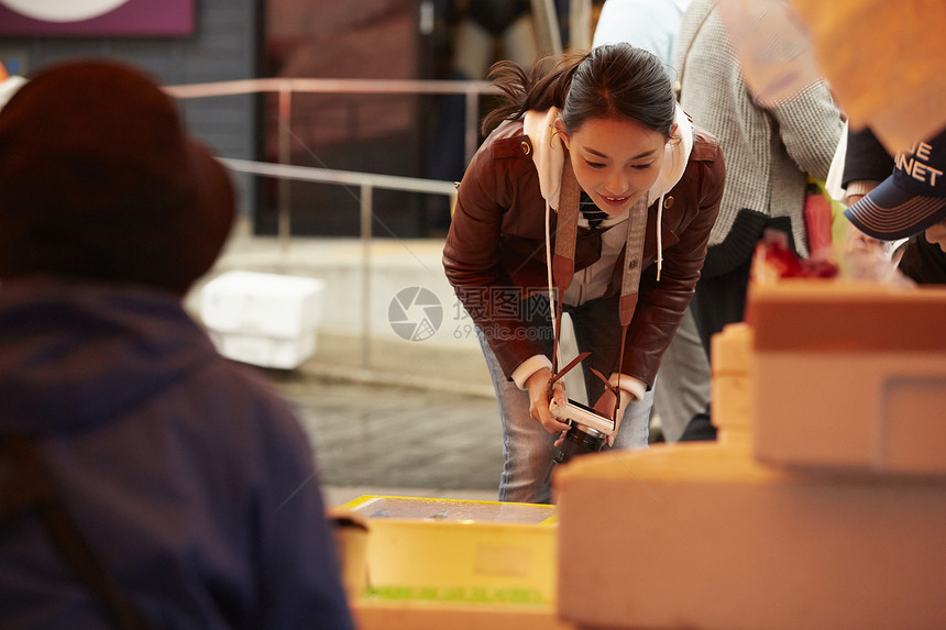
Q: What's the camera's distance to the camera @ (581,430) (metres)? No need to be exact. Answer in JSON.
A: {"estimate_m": 3.49}
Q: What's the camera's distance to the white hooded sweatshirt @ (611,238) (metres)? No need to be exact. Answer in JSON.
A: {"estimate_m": 3.54}
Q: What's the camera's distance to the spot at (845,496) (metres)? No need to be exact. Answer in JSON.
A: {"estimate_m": 2.61}
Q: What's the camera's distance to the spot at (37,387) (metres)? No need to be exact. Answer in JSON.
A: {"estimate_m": 2.45}
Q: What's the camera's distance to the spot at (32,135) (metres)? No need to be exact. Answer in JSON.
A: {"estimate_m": 2.51}
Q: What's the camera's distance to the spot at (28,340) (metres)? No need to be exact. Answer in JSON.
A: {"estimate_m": 2.48}
